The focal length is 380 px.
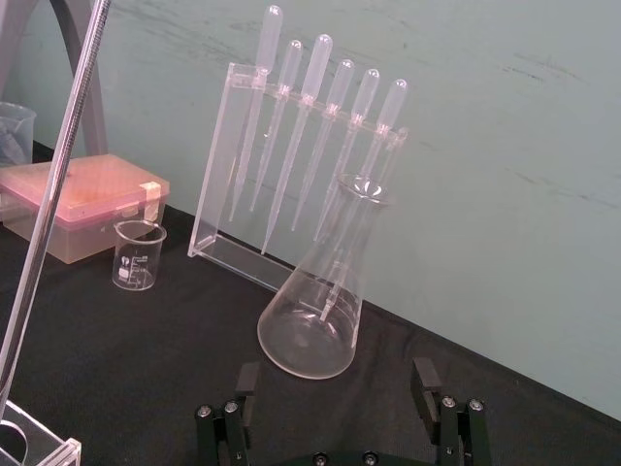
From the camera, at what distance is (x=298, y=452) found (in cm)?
24.3

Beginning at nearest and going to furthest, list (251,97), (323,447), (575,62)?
(323,447), (251,97), (575,62)

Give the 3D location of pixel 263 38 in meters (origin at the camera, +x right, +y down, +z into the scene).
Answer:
(-0.042, -0.167, 0.316)

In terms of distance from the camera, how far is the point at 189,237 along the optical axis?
41.9 centimetres

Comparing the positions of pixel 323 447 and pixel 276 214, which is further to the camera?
pixel 276 214

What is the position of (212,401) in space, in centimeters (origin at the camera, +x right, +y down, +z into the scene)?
(-6.8, 10.9, 25.5)

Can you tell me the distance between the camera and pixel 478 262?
614 millimetres

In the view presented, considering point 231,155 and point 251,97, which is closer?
point 251,97

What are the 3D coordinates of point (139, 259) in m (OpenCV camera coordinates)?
(-0.142, 0.017, 0.308)

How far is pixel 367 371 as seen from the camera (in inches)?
12.83

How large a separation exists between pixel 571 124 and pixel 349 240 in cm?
43.6

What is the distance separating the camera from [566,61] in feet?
1.639

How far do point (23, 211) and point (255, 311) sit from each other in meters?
0.214

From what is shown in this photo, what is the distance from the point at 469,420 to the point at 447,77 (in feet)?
1.728

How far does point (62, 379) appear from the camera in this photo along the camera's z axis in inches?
9.27

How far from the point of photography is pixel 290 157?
13.78 inches

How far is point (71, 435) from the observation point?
0.685 feet

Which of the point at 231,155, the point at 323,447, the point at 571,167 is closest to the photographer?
the point at 323,447

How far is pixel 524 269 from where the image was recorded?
595mm

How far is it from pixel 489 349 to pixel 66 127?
2.249 ft

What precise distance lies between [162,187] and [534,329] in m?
0.596

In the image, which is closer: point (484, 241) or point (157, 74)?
point (484, 241)

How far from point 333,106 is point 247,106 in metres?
0.081
